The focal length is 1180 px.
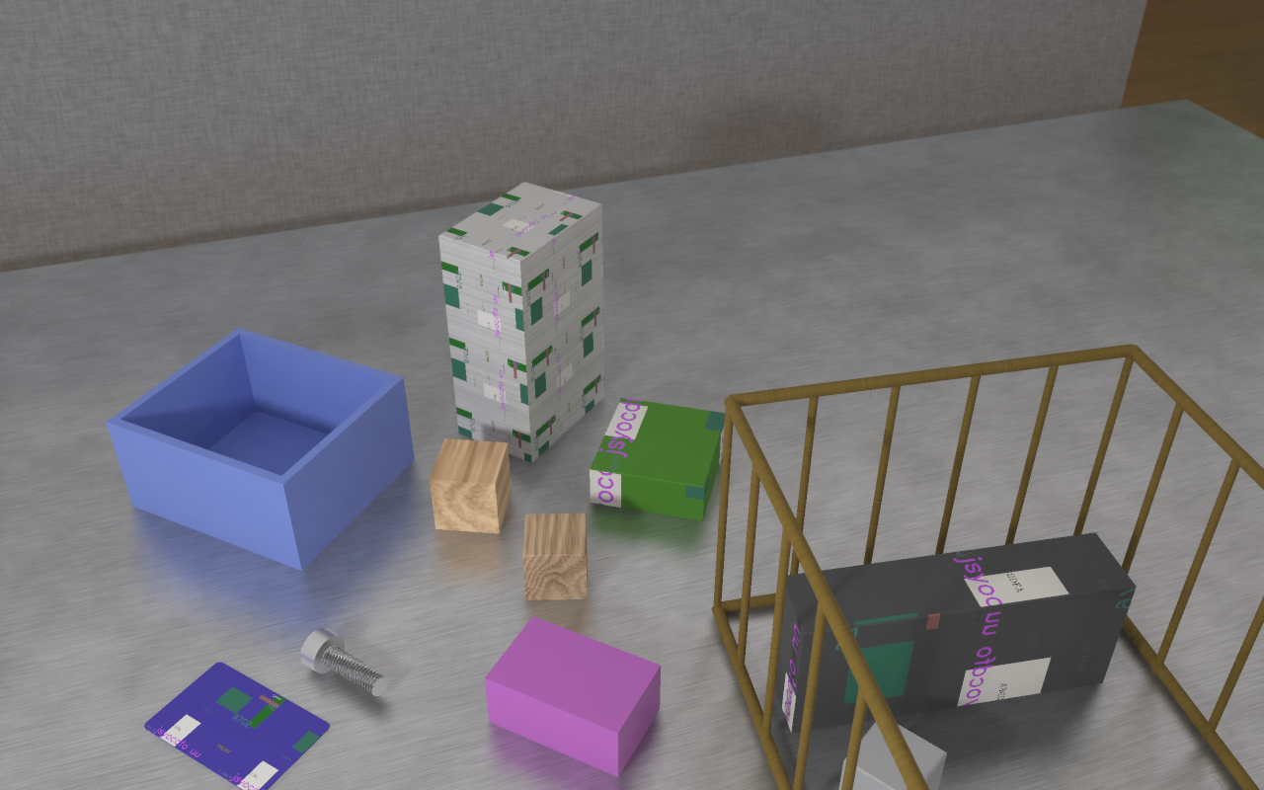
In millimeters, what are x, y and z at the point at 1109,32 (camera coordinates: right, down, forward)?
(570, -433, 1414)

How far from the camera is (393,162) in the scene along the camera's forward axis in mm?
1211

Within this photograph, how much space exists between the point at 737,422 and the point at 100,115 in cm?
78.6

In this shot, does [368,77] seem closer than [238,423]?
No

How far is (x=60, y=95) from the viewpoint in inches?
42.20

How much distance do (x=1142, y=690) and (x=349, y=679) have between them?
1.435 feet

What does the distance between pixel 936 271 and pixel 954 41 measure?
44.2 centimetres

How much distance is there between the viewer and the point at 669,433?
0.797 m

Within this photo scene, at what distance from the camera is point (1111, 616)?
24.66 inches

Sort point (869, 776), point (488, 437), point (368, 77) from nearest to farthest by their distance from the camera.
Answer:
point (869, 776) → point (488, 437) → point (368, 77)

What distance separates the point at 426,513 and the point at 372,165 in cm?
54.7

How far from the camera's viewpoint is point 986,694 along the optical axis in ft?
2.115

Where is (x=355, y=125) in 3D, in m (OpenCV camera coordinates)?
(-0.275, -0.267, 1.176)

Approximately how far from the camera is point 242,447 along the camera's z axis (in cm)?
82.5

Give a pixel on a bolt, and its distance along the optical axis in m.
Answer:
(334,657), 0.653 m

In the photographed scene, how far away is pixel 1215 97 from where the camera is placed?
298.9cm

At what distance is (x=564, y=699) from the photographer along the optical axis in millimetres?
605

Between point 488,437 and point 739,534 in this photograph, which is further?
point 488,437

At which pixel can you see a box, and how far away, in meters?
(959,627), 0.607 meters
